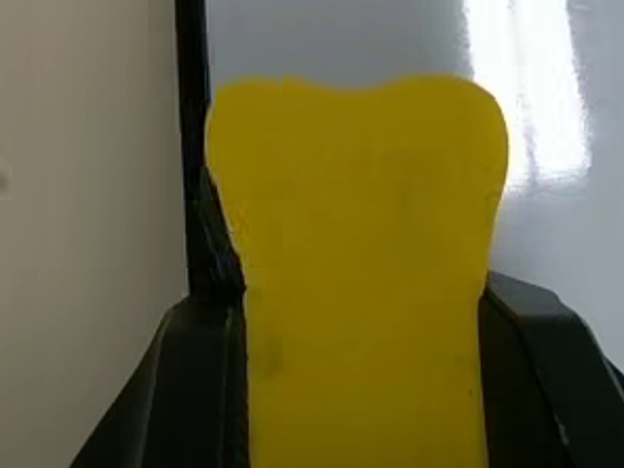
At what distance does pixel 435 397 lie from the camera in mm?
82

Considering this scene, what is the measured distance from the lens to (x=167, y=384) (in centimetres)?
7.0

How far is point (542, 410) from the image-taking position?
0.07 metres

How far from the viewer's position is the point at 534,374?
7.2 cm

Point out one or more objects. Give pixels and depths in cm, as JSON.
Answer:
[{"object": "eraser", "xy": [363, 363], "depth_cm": 8.3}]

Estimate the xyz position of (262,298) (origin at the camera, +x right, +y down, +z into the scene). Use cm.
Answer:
(-0.5, 0.6, 8.3)

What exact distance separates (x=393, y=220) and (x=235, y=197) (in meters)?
0.02

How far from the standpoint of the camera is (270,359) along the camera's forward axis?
3.22 inches

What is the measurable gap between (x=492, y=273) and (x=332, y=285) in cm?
1.8

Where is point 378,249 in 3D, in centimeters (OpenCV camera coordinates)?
(0.7, 0.2, 8.6)

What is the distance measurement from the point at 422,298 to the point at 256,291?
0.02 m

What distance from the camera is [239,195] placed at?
86 millimetres

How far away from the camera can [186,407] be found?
0.224 feet

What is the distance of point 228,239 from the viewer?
86 mm
